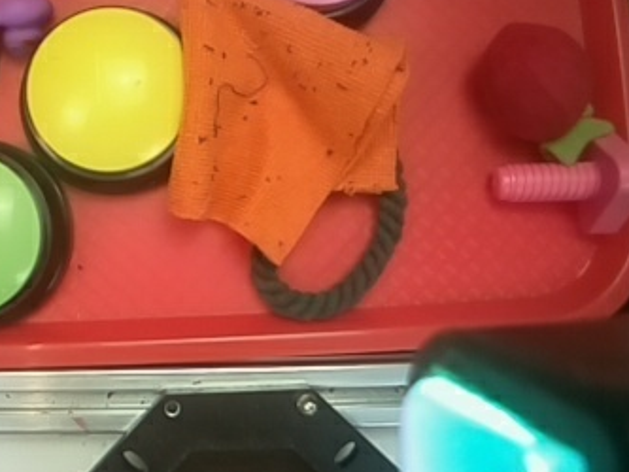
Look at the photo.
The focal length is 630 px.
The range from the camera to the orange cloth at pixel <280, 114> is 26.9 cm.
The distance between the lens and the red tray at pixel <178, 314> is 28.5 cm.
The real-world distance between the orange cloth at pixel <280, 114> and the red tray at pixel <178, 314> is approximately 10.2 cm.
The picture puts point <556, 134> at a depth of 29.5 cm.
The distance separating point <150, 437> and point <407, 329> is roughly 12.4 cm.
Seen from the camera, point <322, 263> lies at a depth of 29.7 cm.
Point <271, 378> is at a depth of 28.9 cm.
Point <80, 202> is at a depth of 27.6 cm.
